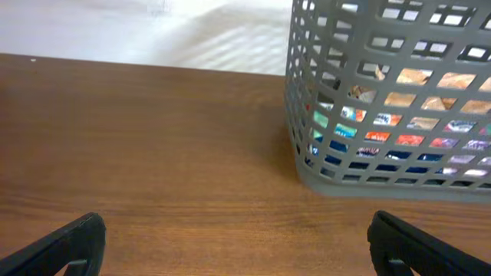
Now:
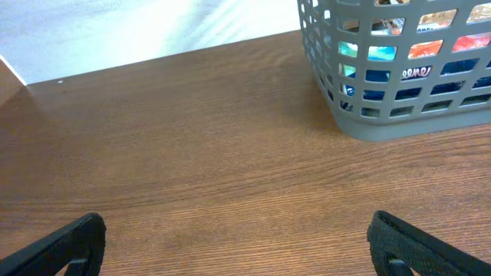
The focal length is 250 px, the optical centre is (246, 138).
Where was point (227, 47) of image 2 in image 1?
[214, 74]
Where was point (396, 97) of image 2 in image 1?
[349, 166]
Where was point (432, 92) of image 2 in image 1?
[376, 168]
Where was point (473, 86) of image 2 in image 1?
[406, 171]
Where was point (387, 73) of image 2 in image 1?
[346, 145]
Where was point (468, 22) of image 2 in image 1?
[408, 126]
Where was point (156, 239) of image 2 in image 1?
[109, 251]
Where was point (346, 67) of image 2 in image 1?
[315, 132]
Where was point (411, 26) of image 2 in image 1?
[370, 118]
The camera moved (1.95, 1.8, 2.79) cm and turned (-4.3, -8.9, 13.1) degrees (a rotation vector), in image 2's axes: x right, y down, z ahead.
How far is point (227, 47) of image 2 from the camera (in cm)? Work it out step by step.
Match in image 1: (214, 74)
Lens distortion: small
Corrected for the turn = (214, 74) rotated by (4.3, 8.9, -13.1) degrees = (237, 59)
Disparity in y = 59 - 47 = 12 px
Pixels from centre = 59 - 138 = -79 px
Depth = (focal length * move down - pixels from centre * move ahead) / disparity = (250 * 1.8 - (-79) * 2.79) / 12 = (450 - (-220.41)) / 12 = 670.41 / 12 = 55.9 cm
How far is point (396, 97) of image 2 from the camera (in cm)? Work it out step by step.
Match in image 1: (349, 166)
Lens distortion: small
Corrected for the turn = (349, 166) rotated by (4.3, 8.9, -13.1) degrees = (399, 118)
Disparity in y = 118 - 97 = 21 px
Pixels from centre = 118 - 138 = -20 px
Depth = (focal length * move down - pixels from centre * move ahead) / disparity = (250 * 1.8 - (-20) * 2.79) / 21 = (450 - (-55.8)) / 21 = 505.8 / 21 = 24.1 cm
